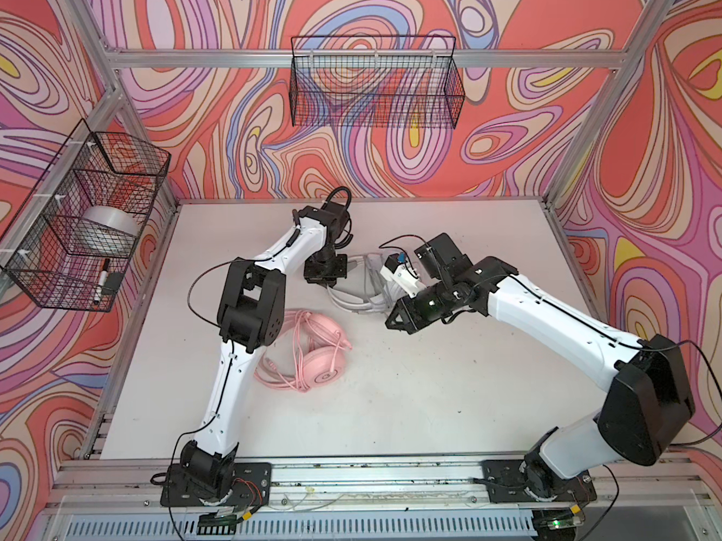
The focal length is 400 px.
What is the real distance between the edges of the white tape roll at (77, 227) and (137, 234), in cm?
10.0
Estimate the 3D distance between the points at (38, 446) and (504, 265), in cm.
86.9
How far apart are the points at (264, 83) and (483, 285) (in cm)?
74.3
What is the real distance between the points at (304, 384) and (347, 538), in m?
0.271
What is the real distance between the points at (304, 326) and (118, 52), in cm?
75.0
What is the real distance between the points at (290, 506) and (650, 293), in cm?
85.8
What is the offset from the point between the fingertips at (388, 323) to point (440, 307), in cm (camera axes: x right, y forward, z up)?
7.8, -11.1, 5.2
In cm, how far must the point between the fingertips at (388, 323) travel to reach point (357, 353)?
16.2
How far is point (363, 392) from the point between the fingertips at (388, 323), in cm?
17.5
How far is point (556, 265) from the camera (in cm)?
110.4
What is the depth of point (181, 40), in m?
0.910
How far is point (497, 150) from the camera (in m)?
1.167
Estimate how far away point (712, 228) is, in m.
0.725
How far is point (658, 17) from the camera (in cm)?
85.4
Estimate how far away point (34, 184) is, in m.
0.672
